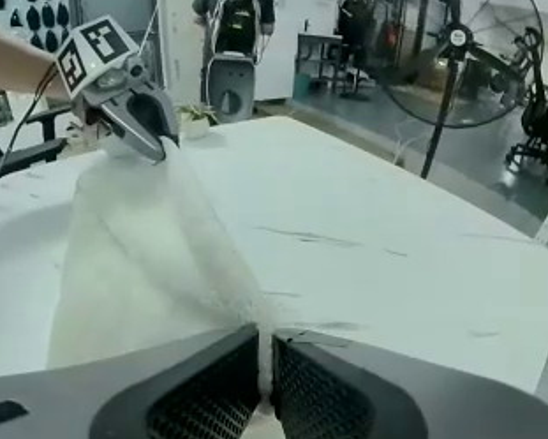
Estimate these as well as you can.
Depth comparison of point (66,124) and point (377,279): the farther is point (66,124).
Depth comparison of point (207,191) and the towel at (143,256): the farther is point (207,191).
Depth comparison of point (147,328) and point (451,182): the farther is point (451,182).
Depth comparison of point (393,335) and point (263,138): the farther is point (263,138).
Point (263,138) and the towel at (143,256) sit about 388 millimetres from each other.
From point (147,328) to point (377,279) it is 217 millimetres.
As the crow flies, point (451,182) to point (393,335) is 1790 millimetres.
